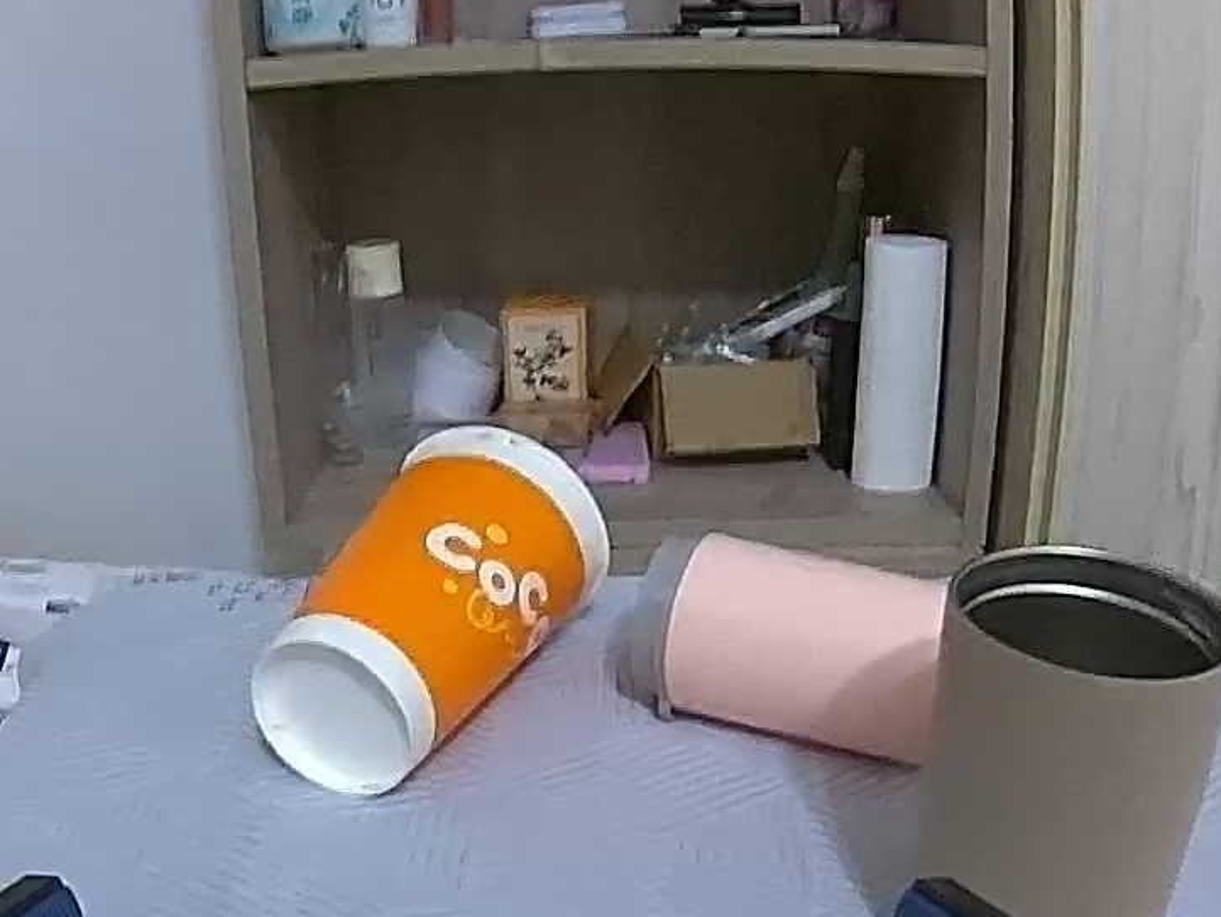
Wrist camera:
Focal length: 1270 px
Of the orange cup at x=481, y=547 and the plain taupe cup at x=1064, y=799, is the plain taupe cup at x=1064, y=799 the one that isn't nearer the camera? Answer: No.
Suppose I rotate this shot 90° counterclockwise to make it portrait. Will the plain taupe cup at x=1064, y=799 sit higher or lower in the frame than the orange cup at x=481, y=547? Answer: Higher.
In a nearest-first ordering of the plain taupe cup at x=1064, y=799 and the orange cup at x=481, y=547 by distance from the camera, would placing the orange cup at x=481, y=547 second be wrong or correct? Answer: Correct.
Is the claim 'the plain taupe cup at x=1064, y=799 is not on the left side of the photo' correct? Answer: Yes.
